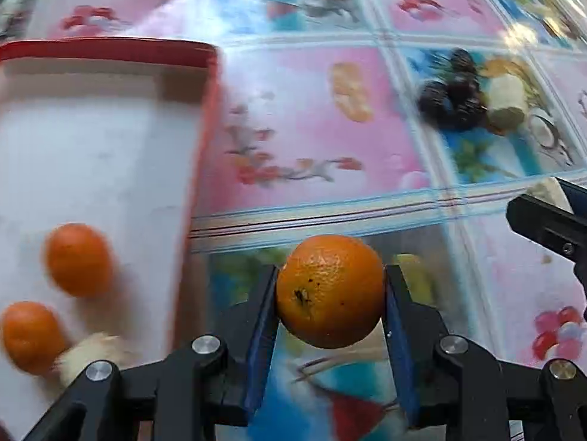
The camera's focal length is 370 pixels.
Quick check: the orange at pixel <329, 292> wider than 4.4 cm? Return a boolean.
false
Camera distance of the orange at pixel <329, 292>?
about 10.0 cm
